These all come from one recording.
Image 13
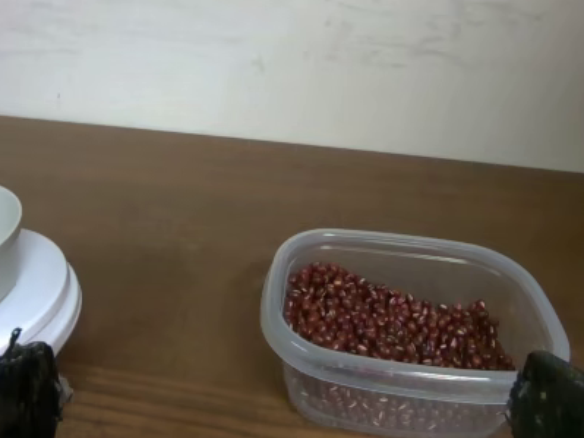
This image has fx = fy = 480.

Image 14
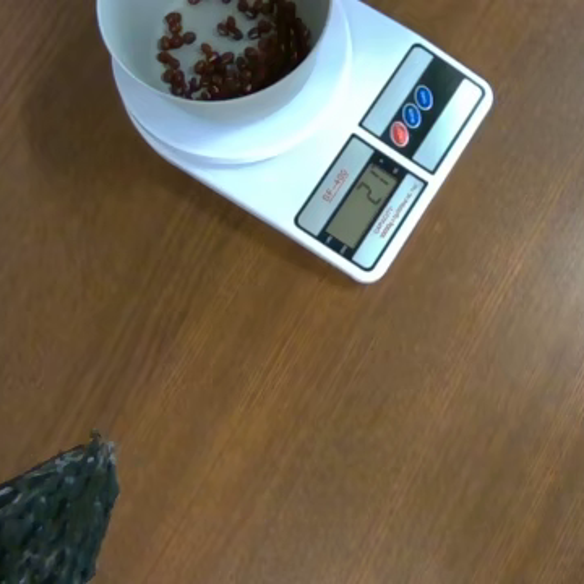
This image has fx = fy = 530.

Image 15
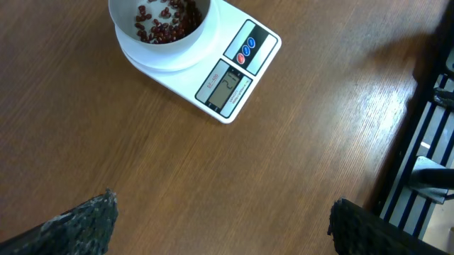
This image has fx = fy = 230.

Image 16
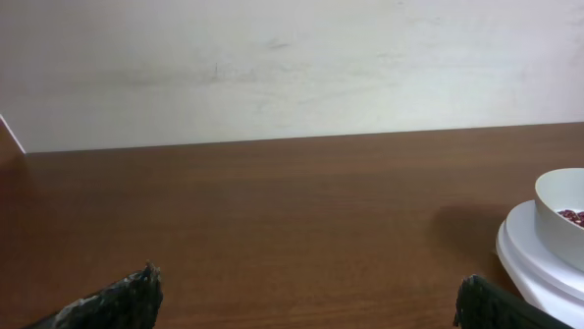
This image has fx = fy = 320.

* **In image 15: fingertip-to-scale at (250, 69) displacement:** 1.3 inches right; 0.1 inches up; 10.2 inches forward
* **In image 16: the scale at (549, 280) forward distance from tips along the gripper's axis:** 5.1 inches
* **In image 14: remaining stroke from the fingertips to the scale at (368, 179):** 9.8 inches
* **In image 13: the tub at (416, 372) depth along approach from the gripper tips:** 3.7 inches
